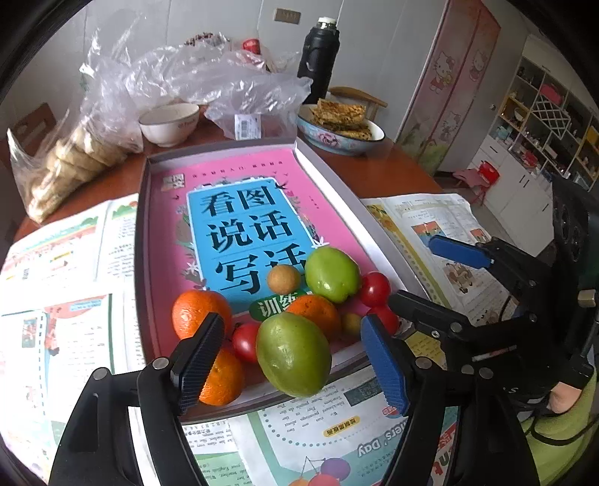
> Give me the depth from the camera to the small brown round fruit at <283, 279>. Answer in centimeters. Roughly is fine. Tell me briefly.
Close to 18 cm.
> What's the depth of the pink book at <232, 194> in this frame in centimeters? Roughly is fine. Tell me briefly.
The depth is 26 cm.
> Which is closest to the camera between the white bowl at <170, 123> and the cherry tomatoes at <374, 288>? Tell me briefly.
Closer: the cherry tomatoes
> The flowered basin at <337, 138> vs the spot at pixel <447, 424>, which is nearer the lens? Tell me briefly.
The spot at pixel <447, 424>, I think.
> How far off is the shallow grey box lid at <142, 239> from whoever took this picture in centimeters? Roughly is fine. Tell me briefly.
It's roughly 19 cm from the lens.
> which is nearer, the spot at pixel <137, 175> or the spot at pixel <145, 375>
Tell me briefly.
The spot at pixel <145, 375>, by the look of it.
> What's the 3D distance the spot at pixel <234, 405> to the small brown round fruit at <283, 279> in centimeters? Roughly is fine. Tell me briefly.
Around 10 cm, point to point.
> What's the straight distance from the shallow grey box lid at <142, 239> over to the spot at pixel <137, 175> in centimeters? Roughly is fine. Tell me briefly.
They're about 17 cm apart.
